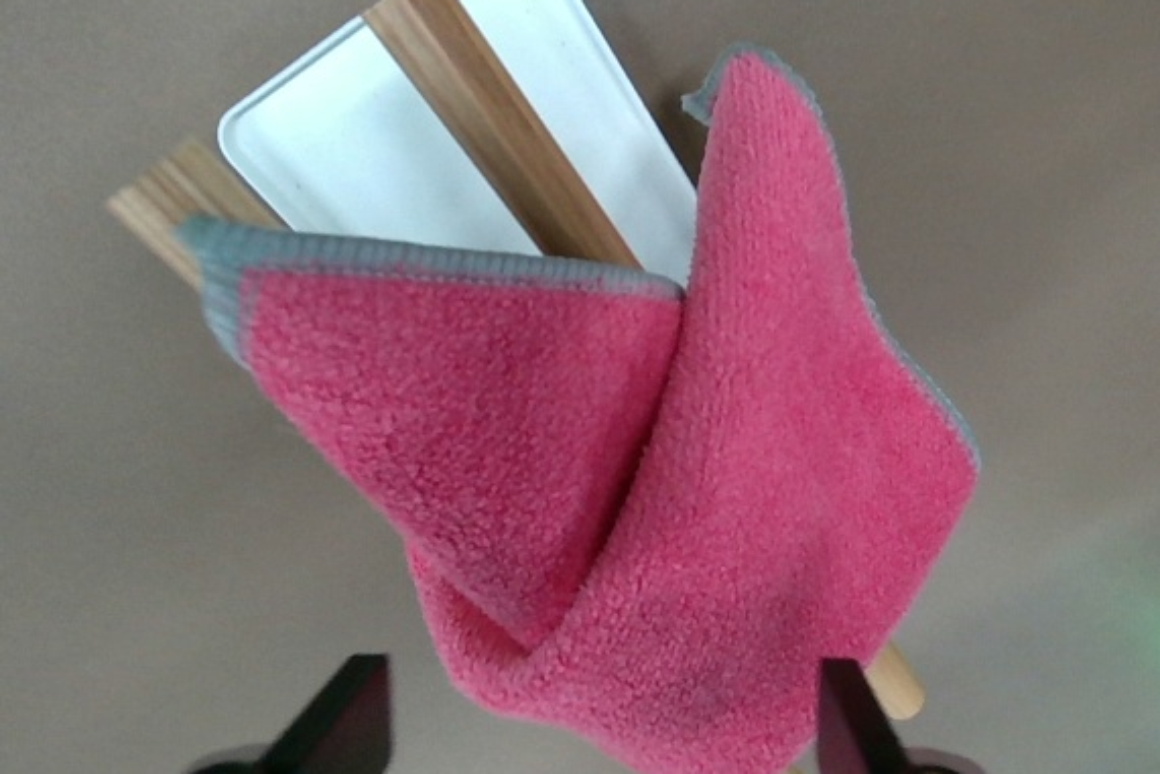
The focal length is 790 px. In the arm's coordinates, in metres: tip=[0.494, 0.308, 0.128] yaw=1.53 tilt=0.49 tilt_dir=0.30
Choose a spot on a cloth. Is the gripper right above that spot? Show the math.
Cloth: at (661, 494)
Spot straight below the gripper: (607, 677)
Error right in the picture ≈ 0.013 m
Error up in the picture ≈ 0.042 m
Picture right, in the arm's axes = (cos(yaw), sin(yaw)) = (cos(1.53), sin(1.53)) = (0.041, 0.999)
Picture up, in the arm's axes = (-sin(yaw), cos(yaw)) = (-0.999, 0.041)
Move = error right × picture right + error up × picture up = 0.013 × (0.041, 0.999) + 0.042 × (-0.999, 0.041) = (-0.041, 0.015) m
Target = tip + move = (0.494, 0.308) + (-0.041, 0.015) = (0.453, 0.323) m
Distance to move = √((-0.041)² + 0.015²) = 0.044 m
Lined up (within 0.02 m)? 0.044 ≥ 0.02, so no
